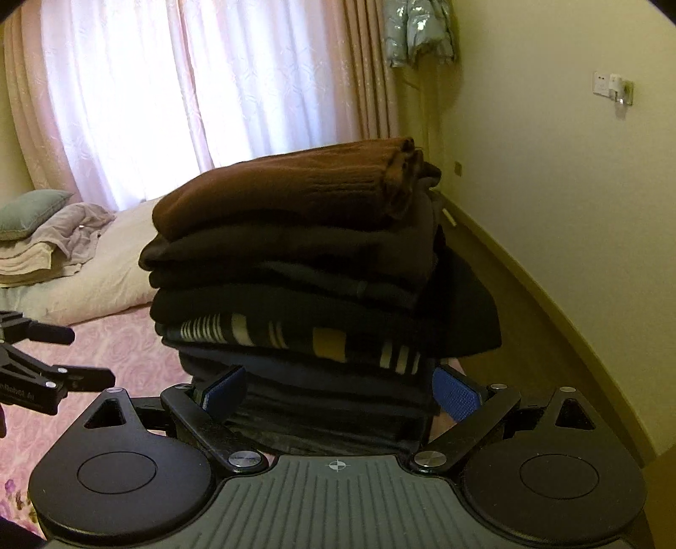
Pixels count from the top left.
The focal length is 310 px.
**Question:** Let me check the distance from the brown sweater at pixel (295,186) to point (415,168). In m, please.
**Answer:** approximately 0.164m

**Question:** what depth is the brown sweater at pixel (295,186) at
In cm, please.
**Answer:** approximately 21.4cm

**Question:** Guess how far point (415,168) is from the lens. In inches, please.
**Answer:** approximately 12.4in

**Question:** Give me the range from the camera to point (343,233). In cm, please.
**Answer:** approximately 22.2cm

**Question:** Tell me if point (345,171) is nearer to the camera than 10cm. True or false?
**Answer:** false

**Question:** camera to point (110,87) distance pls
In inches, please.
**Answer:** approximately 47.8in

